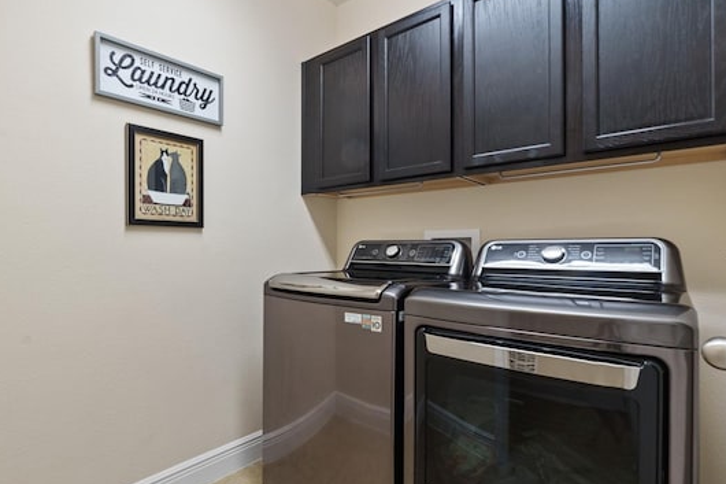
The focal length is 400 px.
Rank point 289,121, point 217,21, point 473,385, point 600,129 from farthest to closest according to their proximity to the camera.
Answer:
point 289,121 → point 217,21 → point 600,129 → point 473,385

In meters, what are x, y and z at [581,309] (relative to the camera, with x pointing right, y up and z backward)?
(0.51, -0.16, -0.97)

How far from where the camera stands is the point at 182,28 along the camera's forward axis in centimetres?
172

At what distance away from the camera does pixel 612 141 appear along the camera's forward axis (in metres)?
1.38

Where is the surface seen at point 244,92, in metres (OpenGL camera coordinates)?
(-0.60, 0.74, -1.97)

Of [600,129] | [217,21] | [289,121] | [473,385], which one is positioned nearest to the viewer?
[473,385]

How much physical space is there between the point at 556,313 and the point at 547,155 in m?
0.72

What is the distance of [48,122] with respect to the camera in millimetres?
1316

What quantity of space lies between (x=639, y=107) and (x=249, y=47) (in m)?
1.69

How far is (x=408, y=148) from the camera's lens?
1.83 m

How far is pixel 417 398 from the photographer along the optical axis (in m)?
1.21

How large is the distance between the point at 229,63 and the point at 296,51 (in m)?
0.50

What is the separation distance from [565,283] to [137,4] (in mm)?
1941

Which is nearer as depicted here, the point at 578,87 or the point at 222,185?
the point at 578,87

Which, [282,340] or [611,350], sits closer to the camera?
[611,350]

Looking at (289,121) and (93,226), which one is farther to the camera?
(289,121)

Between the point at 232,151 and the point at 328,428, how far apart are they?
1325 millimetres

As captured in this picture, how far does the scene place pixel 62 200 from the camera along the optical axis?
1.34 meters

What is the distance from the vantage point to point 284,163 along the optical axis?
2.18 meters

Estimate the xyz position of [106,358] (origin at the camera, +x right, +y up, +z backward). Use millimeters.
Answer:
(-991, -449, -1446)

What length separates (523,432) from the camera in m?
1.05

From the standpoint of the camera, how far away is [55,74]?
133 centimetres

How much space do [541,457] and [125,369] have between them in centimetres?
148
